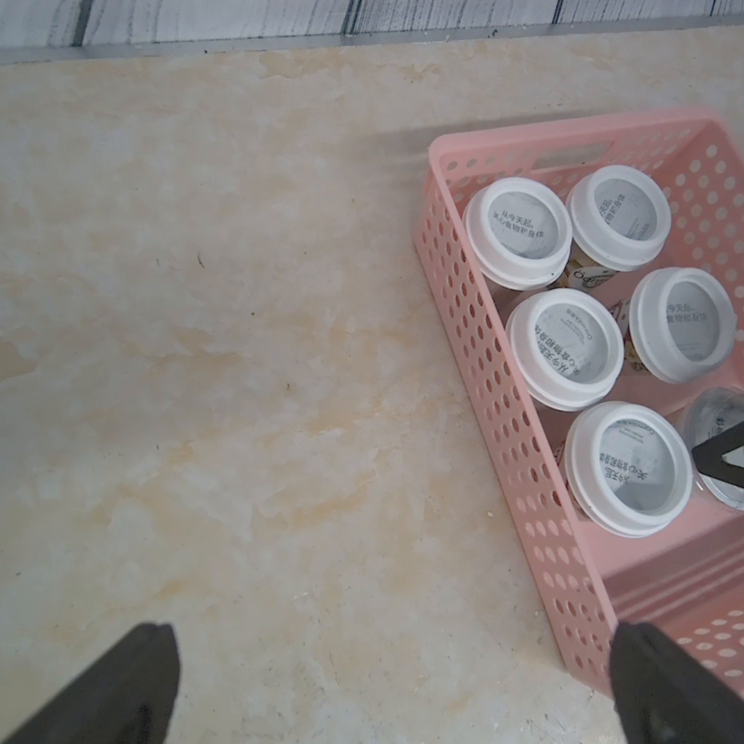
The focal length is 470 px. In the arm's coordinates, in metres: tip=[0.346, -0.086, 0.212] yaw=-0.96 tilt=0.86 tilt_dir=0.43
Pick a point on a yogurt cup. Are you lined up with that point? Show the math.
Yogurt cup: at (677, 316)
Where the gripper would land if lowered straight down: (311, 585)
Offset right in the image ~ 0.218 m
Offset up in the image ~ 0.147 m
Image right, in the arm's axes = (cos(yaw), sin(yaw)) = (cos(-0.96), sin(-0.96)) = (0.574, -0.819)
Image up, in the arm's axes = (-sin(yaw), cos(yaw)) = (0.819, 0.574)
Move = offset right * image right + offset up * image up = 0.218 * (0.574, -0.819) + 0.147 * (0.819, 0.574) = (0.246, -0.094) m
New position = tip + move = (0.346, -0.086) + (0.246, -0.094) = (0.592, -0.180) m
Distance to move = sqrt(0.246**2 + (-0.094)**2) = 0.263 m
Lined up (within 0.02 m)? 0.263 >= 0.02, so no
